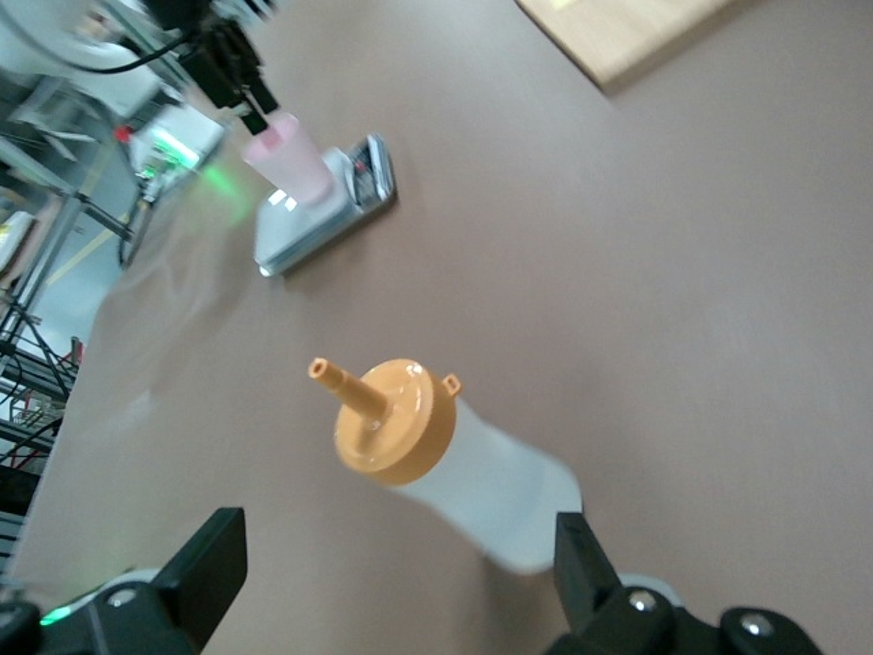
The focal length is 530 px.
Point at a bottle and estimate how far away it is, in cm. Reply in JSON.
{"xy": [411, 435], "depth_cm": 20.9}
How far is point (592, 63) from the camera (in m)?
0.527
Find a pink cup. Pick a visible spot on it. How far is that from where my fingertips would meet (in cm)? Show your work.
Where the fingertips would meet: at (405, 522), depth ≈ 16.4 cm
Pink cup: at (283, 153), depth ≈ 58.2 cm
Ahead = object depth - fingertip depth = 58.2 - 16.4 = 41.8 cm
Right of the fingertips ≈ -16.3 cm
Down from the fingertips ≈ -25.5 cm
Total distance = sqrt(ahead^2 + right^2 + down^2) = sqrt(41.8^2 + (-16.3)^2 + (-25.5)^2) = 51.6 cm
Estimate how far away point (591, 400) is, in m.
0.349
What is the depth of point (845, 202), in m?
0.327
